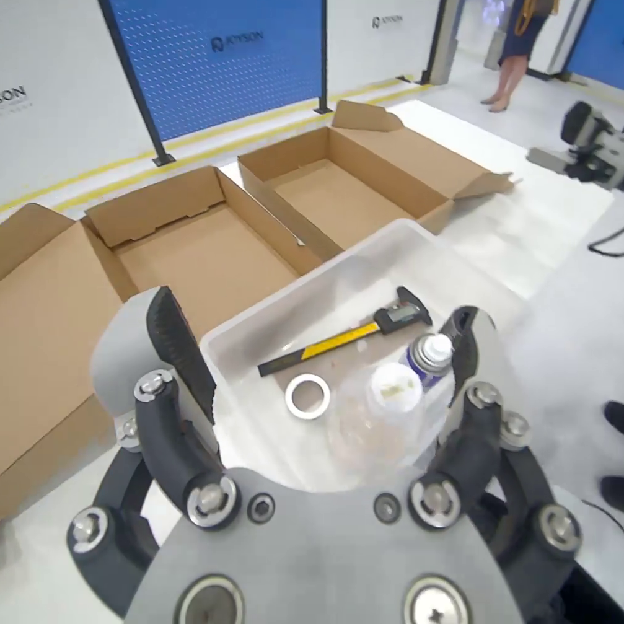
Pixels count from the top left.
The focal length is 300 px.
how wide would u say the white cap near <395, 386> is Approximately 0.030m.
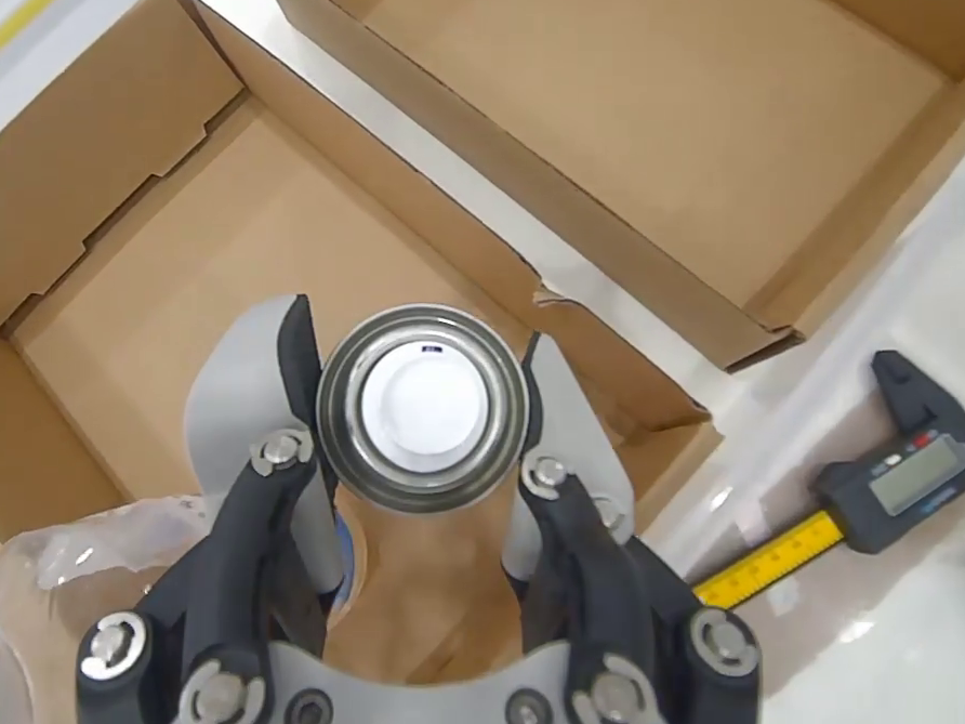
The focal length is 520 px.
how wide would u say the small metal can near <423, 394> is Approximately 0.045m.
